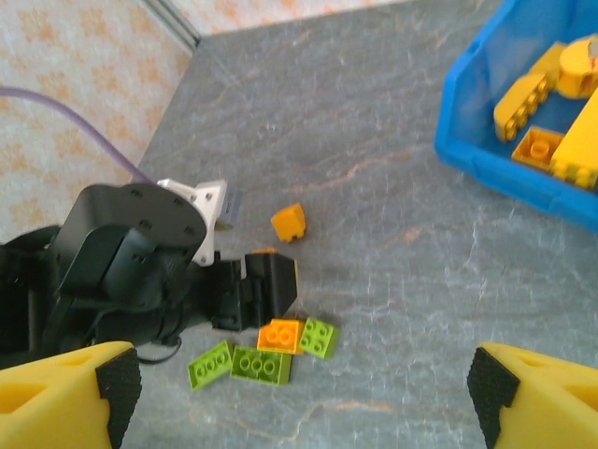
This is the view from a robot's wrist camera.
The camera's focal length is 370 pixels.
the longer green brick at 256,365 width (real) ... 0.03m.
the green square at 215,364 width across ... 0.03m.
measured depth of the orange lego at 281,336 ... 0.39m.
